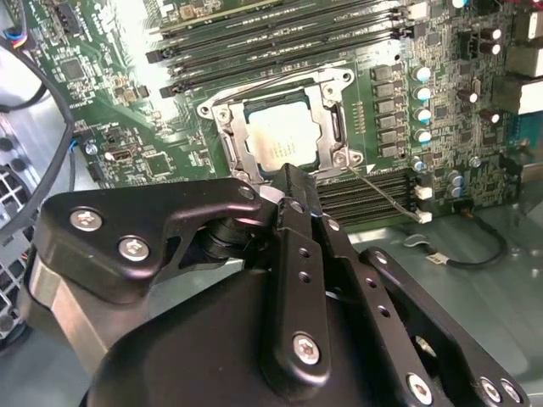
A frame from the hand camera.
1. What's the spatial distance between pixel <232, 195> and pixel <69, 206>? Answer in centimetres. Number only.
4.8
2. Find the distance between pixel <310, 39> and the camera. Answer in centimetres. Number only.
20.2
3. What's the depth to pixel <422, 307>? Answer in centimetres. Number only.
10.0
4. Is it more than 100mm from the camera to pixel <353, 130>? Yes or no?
Yes
